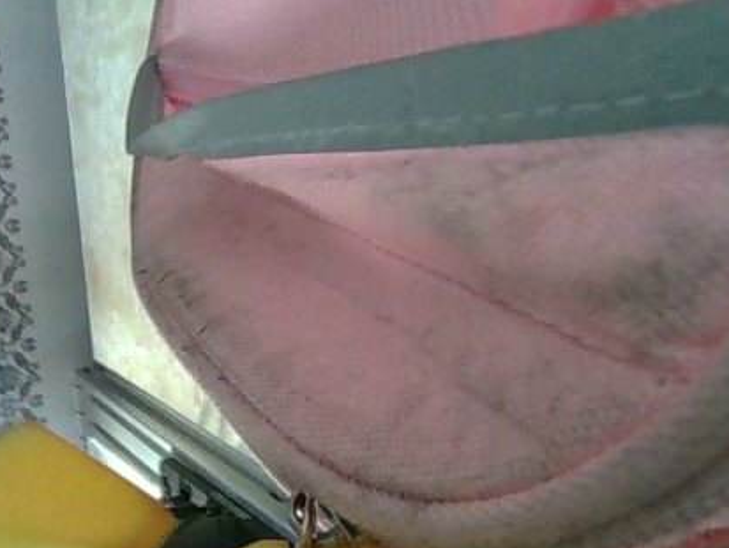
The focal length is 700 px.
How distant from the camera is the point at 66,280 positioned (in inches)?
26.28

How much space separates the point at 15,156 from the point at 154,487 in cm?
33.1

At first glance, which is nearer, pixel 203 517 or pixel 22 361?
pixel 203 517

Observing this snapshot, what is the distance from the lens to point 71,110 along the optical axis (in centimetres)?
58.1

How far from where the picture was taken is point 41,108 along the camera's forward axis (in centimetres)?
63.3

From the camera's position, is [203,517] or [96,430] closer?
[203,517]

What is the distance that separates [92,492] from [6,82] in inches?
24.30

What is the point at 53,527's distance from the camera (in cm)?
9.7

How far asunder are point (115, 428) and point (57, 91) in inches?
12.73

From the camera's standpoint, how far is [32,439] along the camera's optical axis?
0.113m

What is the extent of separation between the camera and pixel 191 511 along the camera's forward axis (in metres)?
0.460

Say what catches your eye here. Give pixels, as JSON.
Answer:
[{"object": "large pink fabric backpack", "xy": [468, 292]}]

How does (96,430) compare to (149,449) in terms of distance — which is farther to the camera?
(96,430)

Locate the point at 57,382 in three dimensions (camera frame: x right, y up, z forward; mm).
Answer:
(-312, -110, 673)

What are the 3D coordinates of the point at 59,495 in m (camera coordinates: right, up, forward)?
(-0.048, -0.035, 0.102)

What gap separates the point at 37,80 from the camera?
62.8cm

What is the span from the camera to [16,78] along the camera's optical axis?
61.7 centimetres

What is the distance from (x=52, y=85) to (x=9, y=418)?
0.324 meters
